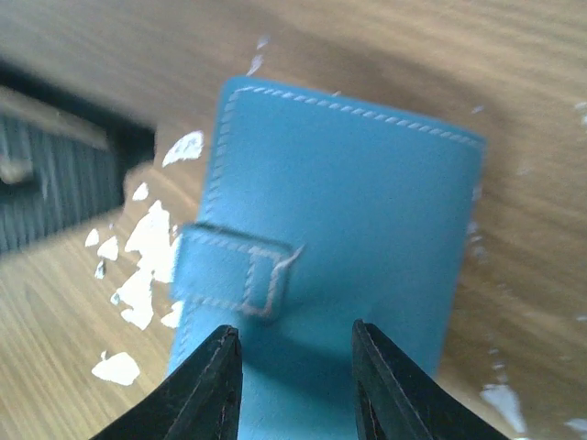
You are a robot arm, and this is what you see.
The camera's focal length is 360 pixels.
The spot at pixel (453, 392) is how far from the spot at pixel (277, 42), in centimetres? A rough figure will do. approximately 15 cm
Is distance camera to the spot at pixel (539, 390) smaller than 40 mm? no
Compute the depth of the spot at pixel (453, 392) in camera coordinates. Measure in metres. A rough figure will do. approximately 0.11 m
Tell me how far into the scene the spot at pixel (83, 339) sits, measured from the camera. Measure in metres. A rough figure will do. approximately 0.20 m
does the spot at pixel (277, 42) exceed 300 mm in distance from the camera no
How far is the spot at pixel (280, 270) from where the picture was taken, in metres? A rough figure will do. approximately 0.10 m
